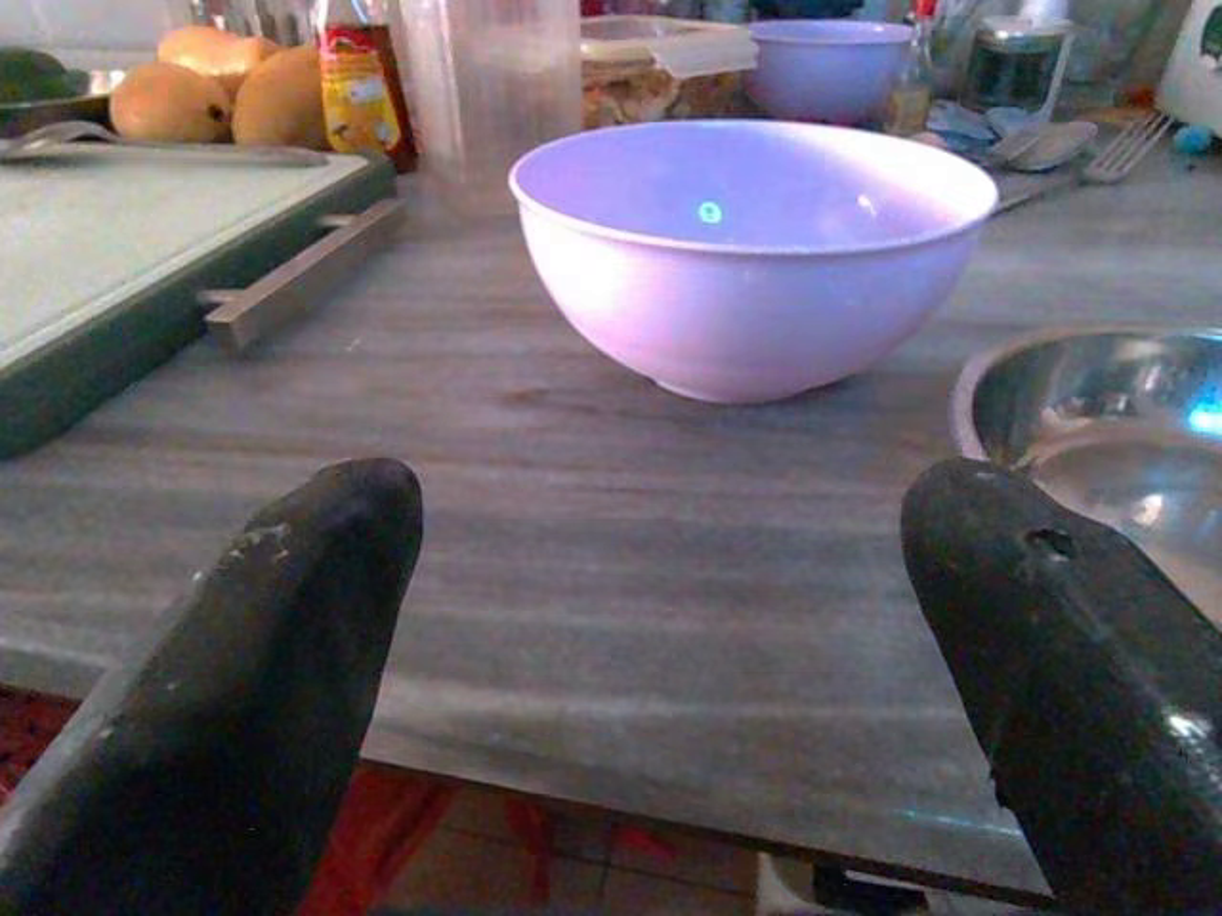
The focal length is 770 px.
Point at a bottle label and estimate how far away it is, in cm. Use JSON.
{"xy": [363, 124], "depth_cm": 44.2}
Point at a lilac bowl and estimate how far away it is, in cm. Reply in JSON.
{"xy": [745, 262], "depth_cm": 17.3}
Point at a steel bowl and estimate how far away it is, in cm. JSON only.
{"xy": [1100, 411], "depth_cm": 21.2}
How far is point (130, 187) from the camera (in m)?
0.369
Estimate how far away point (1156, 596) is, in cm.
6.5
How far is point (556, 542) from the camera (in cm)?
18.6
